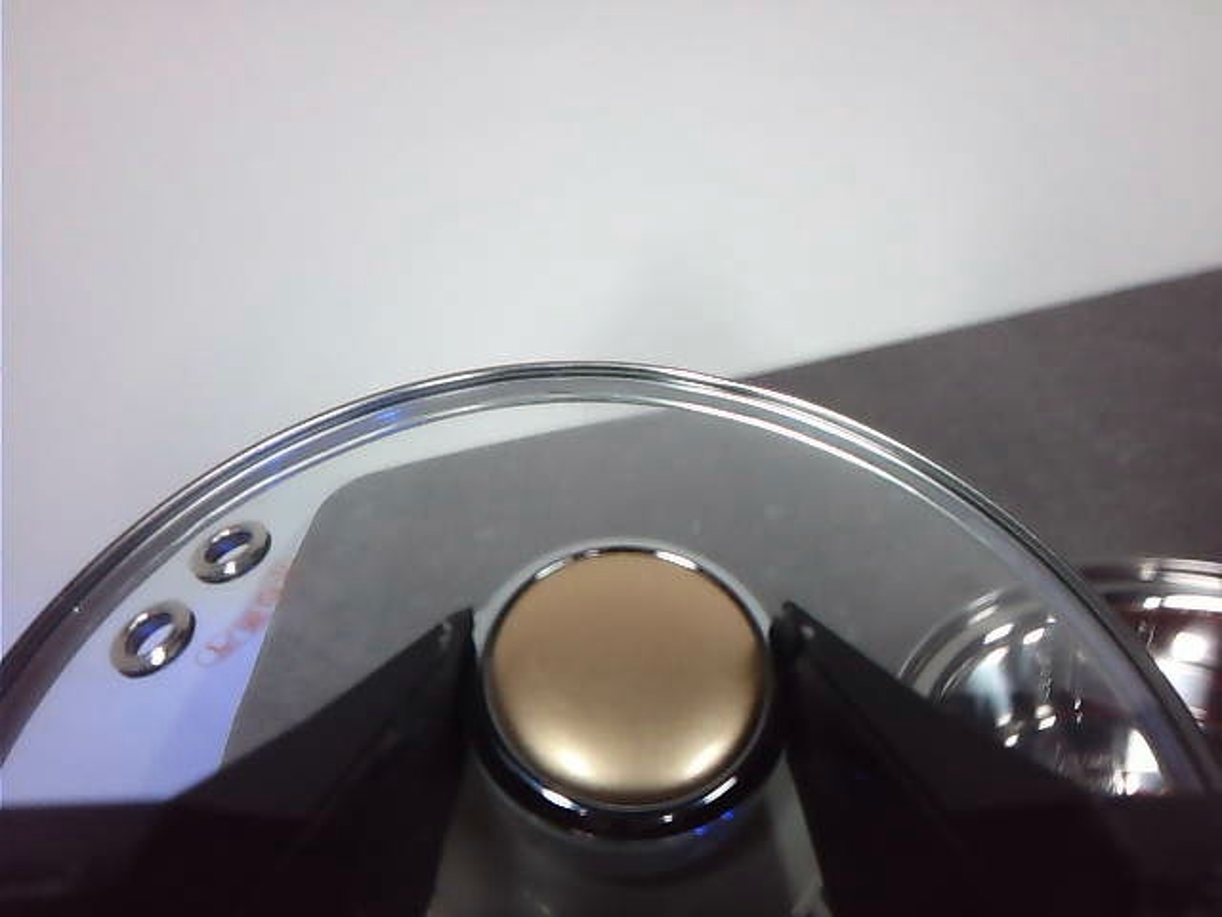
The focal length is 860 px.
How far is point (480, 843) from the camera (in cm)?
11.7
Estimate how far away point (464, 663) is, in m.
0.12
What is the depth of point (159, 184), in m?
0.69
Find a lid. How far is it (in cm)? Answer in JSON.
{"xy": [273, 581], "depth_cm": 17.9}
